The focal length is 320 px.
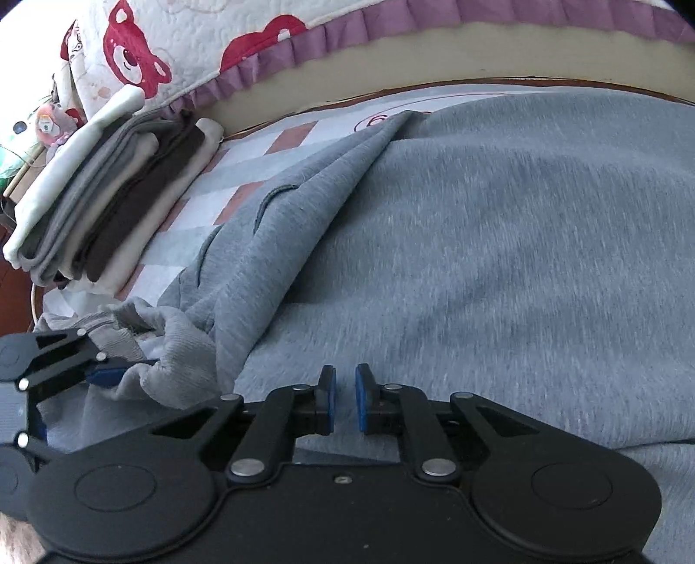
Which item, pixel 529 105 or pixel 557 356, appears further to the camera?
pixel 529 105

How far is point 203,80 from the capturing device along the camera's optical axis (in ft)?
1.445

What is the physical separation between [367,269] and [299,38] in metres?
0.370

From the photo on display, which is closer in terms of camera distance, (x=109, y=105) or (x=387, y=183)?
(x=387, y=183)

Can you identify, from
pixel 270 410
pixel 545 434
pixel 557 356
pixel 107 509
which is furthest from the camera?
pixel 557 356

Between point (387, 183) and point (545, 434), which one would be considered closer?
point (545, 434)

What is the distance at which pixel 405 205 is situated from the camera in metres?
0.215

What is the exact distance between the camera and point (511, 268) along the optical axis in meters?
0.160

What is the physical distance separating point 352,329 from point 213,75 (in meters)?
0.526

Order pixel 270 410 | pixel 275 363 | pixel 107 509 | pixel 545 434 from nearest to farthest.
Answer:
pixel 107 509
pixel 545 434
pixel 270 410
pixel 275 363

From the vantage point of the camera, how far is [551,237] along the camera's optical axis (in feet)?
0.516

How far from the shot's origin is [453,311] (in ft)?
0.534

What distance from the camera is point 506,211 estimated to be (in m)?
0.179

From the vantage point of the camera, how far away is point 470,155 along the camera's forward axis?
206mm

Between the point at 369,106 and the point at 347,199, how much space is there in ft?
0.700

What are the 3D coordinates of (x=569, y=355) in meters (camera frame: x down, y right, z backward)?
(0.025, 0.108, -0.124)

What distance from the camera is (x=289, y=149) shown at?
1.254 ft

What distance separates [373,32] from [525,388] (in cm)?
41.1

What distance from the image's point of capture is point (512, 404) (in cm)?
12.6

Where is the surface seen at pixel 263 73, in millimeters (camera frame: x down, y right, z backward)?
(-358, -119, -406)

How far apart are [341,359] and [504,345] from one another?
81mm

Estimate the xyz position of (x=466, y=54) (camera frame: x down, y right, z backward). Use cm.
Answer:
(-29.2, 15.0, -27.8)

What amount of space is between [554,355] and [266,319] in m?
0.153
